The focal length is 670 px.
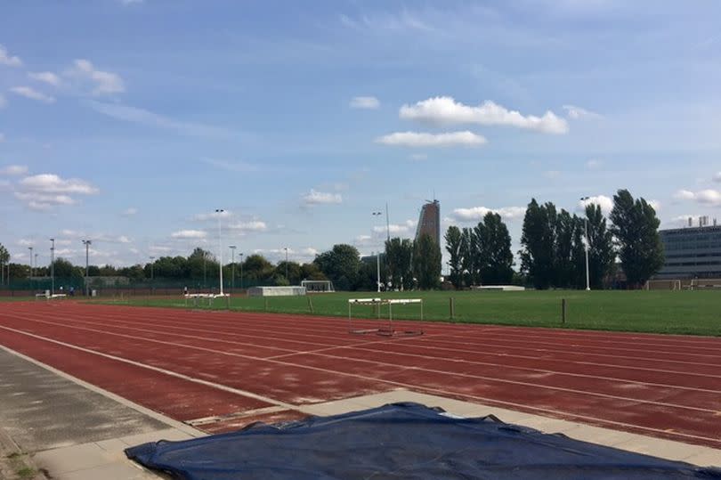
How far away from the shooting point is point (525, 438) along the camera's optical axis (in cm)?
611

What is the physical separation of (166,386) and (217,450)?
5657mm

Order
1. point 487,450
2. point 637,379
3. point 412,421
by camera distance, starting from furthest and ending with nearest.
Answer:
point 637,379 → point 412,421 → point 487,450

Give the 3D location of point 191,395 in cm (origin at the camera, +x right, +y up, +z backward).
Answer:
(-259, -240, -1029)

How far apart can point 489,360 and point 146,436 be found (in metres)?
8.42

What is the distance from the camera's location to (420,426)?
672 centimetres

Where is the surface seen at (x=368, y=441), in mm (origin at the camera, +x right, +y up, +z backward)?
(70, -1873, -6230)

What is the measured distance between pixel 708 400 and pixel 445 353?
6.79 meters

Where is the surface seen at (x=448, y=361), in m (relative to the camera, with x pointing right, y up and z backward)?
(1.83, -2.52, -13.95)

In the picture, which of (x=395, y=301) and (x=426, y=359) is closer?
(x=426, y=359)

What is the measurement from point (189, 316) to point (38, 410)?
26175 mm

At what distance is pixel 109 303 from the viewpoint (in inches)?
2346

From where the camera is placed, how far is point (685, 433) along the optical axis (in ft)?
24.0

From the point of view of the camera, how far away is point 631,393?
32.3 ft

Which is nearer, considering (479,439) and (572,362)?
(479,439)

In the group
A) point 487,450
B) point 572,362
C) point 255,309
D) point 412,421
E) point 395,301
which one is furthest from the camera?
point 255,309

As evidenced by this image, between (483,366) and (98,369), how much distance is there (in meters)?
7.95

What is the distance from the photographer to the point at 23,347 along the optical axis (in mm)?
19312

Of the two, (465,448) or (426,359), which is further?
(426,359)

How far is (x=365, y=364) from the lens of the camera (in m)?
13.7

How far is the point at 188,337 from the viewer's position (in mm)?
21922

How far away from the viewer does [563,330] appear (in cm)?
2108

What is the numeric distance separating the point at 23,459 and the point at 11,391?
5.41 meters
